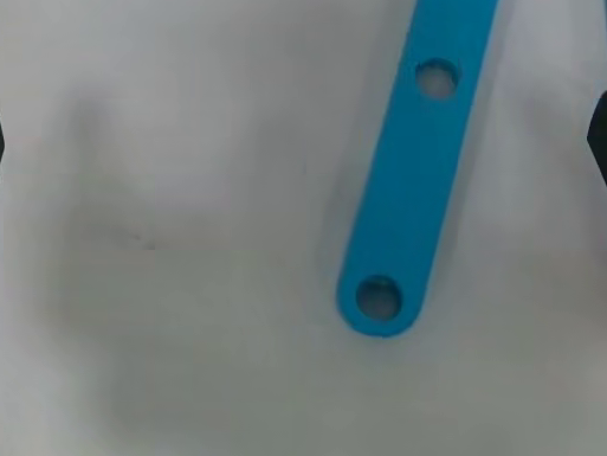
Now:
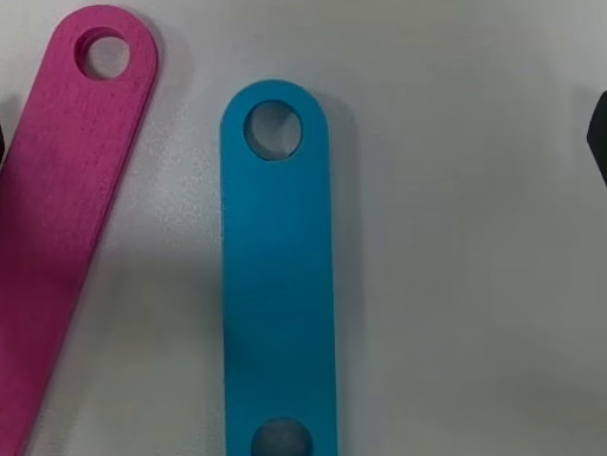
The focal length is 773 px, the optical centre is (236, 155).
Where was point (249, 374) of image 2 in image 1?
out of view
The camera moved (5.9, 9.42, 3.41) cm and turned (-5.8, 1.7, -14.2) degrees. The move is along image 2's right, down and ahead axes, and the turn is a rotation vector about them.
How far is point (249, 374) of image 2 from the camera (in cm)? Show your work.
Match in image 1: out of view, so can't triangulate
Estimated depth ≈ 12.2 cm
